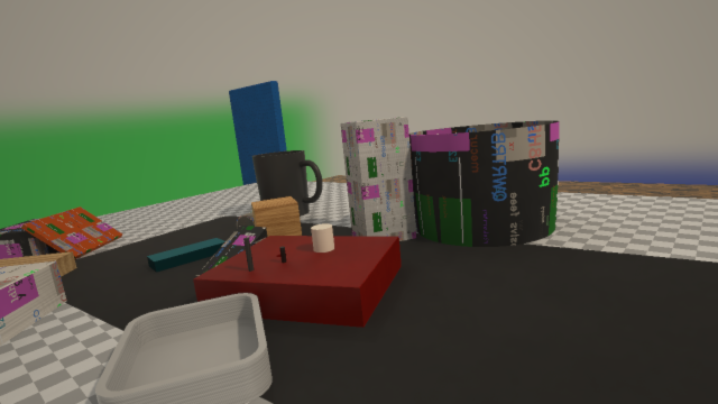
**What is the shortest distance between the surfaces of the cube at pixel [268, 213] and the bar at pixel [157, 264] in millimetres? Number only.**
38

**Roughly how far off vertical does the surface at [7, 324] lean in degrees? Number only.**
0

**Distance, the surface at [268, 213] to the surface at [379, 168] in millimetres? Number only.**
146

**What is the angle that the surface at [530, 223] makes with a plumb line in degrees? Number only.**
3

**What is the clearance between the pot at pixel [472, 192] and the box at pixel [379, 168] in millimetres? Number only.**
6

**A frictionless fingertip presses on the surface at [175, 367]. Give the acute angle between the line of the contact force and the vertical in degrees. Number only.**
0

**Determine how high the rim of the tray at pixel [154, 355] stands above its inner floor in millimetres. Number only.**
19

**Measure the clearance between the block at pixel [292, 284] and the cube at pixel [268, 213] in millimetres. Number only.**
50

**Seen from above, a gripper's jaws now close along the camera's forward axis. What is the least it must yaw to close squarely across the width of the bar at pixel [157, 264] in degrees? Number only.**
41

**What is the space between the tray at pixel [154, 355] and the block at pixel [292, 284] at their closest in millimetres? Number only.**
4

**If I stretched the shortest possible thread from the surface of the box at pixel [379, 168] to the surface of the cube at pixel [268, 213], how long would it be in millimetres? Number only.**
63

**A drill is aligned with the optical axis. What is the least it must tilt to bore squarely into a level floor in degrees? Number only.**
78

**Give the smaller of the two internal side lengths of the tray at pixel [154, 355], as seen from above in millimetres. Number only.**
79

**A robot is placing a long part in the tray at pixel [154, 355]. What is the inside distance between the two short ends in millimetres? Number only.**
92

